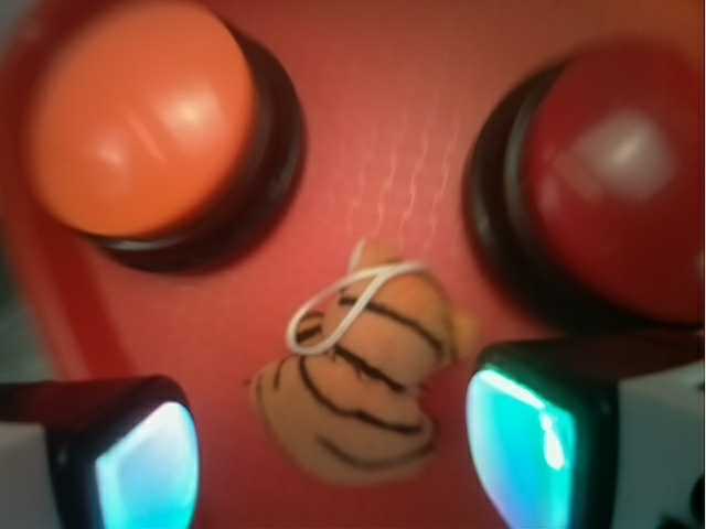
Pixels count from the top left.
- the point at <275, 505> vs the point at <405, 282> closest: The point at <405, 282>
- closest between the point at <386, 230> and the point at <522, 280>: The point at <522, 280>
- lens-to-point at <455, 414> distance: 10.8 centimetres
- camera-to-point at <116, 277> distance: 12.6 centimetres
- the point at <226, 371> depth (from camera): 11.8 centimetres
